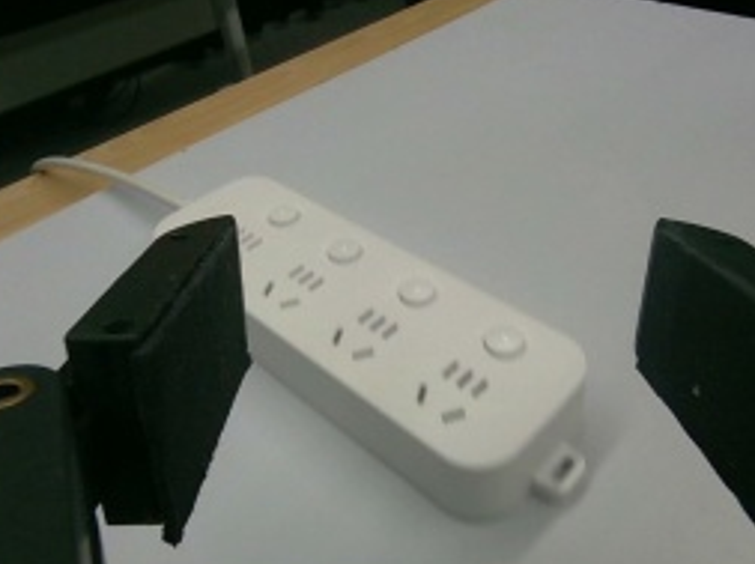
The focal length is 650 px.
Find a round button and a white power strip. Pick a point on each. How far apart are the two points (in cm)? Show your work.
Round button: at (505, 341), depth ≈ 23.4 cm
White power strip: at (425, 365), depth ≈ 22.9 cm
Offset across the image ≈ 3.0 cm
Depth offset = 23.4 - 22.9 = 0.5 cm
Distance = √(offset across the image² + depth offset²) = √(3.0² + 0.5²) = 3.0 cm
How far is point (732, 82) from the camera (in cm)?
43.9
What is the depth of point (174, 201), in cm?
35.1
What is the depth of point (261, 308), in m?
0.26
